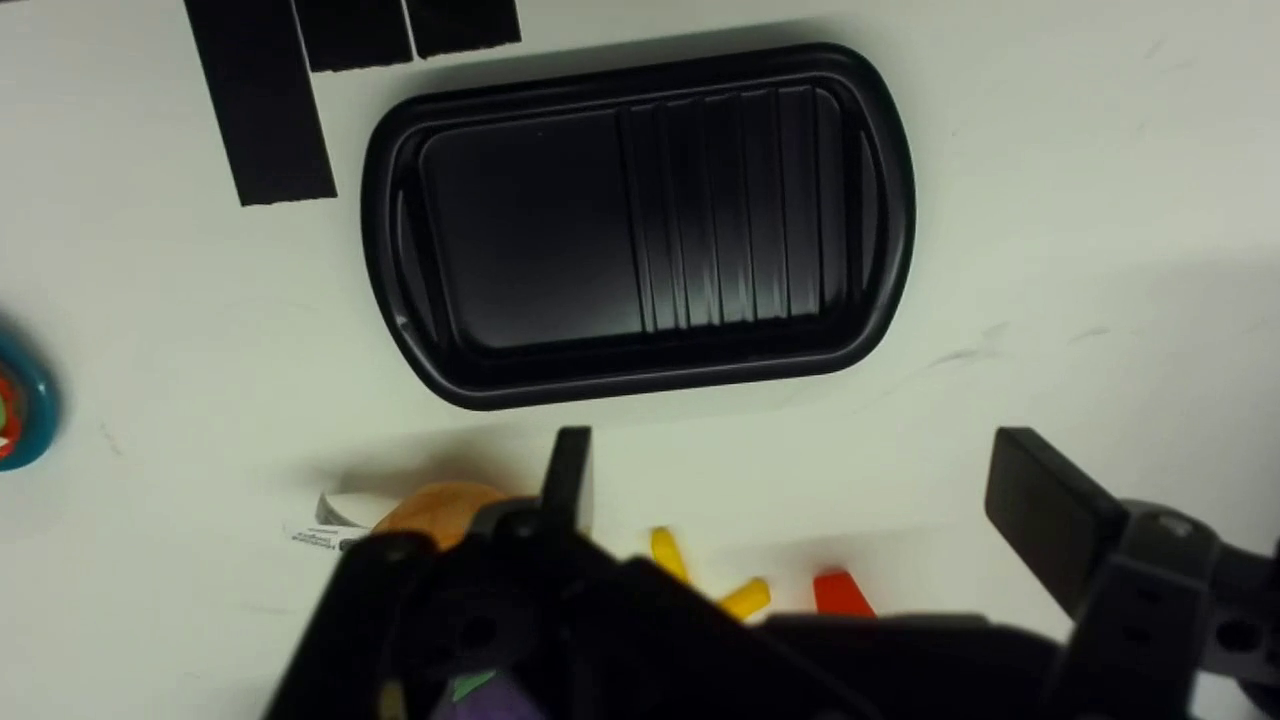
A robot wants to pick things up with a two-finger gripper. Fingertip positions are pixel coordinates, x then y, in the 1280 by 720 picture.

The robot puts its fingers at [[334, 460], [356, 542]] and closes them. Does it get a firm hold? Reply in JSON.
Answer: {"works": true}

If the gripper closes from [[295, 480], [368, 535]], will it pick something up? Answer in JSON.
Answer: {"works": true}

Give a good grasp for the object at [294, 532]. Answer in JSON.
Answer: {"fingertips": [[278, 502], [403, 509]]}

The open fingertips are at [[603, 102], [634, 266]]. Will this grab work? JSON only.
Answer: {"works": false, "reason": "too_narrow"}

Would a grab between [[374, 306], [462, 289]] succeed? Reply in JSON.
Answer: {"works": true}

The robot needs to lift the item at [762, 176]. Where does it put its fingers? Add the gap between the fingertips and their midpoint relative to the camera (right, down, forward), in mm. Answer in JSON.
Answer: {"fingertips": [[612, 45], [632, 197]], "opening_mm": 69, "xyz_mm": [-10, -114, 349]}

